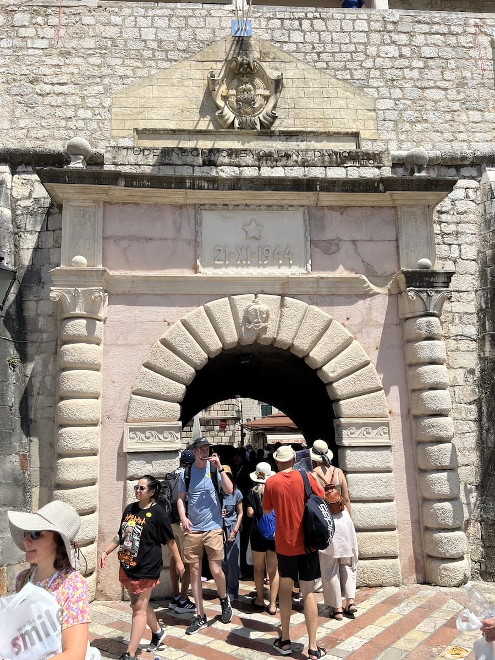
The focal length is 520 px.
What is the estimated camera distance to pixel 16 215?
6.66 m

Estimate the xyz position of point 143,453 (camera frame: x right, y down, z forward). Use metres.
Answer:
(-1.12, 1.34, 5.68)

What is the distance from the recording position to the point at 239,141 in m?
7.75

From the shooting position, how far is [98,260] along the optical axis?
607 cm

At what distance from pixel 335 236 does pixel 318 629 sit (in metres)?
4.28

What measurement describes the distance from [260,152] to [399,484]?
4.45 metres

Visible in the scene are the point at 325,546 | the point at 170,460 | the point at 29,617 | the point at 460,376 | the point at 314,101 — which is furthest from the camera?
the point at 314,101

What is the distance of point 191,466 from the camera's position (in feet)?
16.2

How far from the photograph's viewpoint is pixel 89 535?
5355 mm

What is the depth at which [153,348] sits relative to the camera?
5.99 m

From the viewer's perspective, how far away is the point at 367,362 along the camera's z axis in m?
6.20

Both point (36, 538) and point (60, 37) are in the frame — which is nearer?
point (36, 538)

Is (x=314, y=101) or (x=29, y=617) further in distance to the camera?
(x=314, y=101)

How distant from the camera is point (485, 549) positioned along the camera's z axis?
20.6 feet

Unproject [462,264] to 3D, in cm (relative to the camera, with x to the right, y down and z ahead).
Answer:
(291, -89, 709)

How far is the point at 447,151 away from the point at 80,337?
19.2ft

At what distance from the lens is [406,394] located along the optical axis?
20.5ft

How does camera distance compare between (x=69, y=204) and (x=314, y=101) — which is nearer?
(x=69, y=204)

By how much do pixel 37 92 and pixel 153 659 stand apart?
7.47 metres

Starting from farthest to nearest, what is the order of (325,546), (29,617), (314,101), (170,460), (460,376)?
(314,101) > (460,376) > (170,460) > (325,546) > (29,617)

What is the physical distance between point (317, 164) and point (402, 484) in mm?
4091

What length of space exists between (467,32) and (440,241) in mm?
3907

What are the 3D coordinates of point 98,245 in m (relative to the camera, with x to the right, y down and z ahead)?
(-1.73, -0.98, 6.11)
